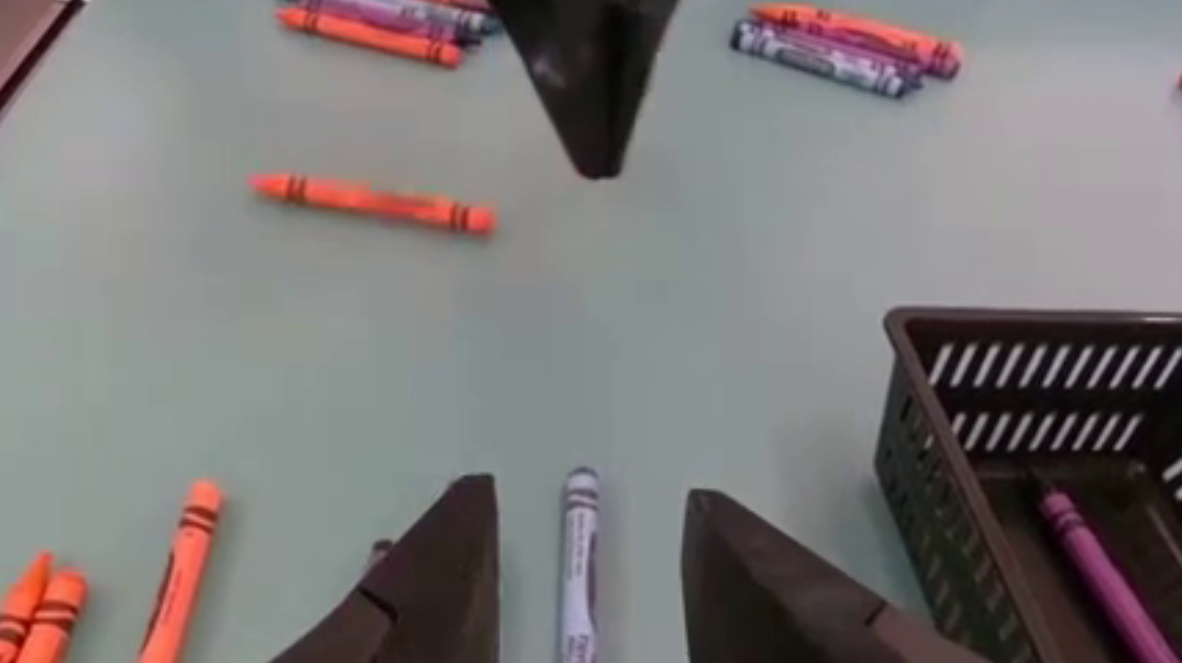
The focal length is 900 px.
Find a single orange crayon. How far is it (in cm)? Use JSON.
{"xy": [376, 203], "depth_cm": 32.1}
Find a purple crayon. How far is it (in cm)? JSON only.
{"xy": [1103, 578], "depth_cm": 23.6}
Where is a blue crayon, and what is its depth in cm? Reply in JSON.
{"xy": [575, 620], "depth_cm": 22.0}
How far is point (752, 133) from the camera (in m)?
0.381
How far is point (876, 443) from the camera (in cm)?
25.8
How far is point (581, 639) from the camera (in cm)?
21.6
